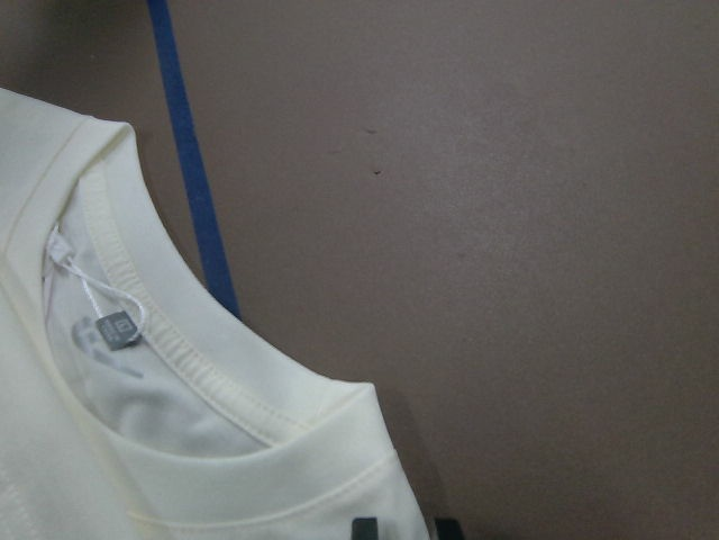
Along the viewing direction, how far away is the spot at pixel x=507, y=516?
A) 157 mm B) 84 mm C) 294 mm
A) 157 mm
Tell me the distance between the spot at pixel x=574, y=226 and the spot at pixel x=643, y=435.
A) 130 mm B) 75 mm C) 25 mm D) 43 mm
B) 75 mm
How far is the spot at pixel x=643, y=435 from me, looking through this camera?
A) 161 mm B) 115 mm C) 81 mm D) 58 mm
A) 161 mm
Which is the more faraway one, the spot at pixel x=190, y=448 or the spot at pixel x=137, y=153?
A) the spot at pixel x=137, y=153 B) the spot at pixel x=190, y=448
A) the spot at pixel x=137, y=153
Estimate the camera's range to the spot at pixel x=175, y=509.
A) 171 mm B) 365 mm C) 779 mm
A) 171 mm
For this image, is the spot at pixel x=411, y=70 less than 300 mm away from the camera?
A) No B) Yes
B) Yes
Is the gap between the camera and the spot at pixel x=574, y=226 smaller than 100 mm?
A) No B) Yes
A) No
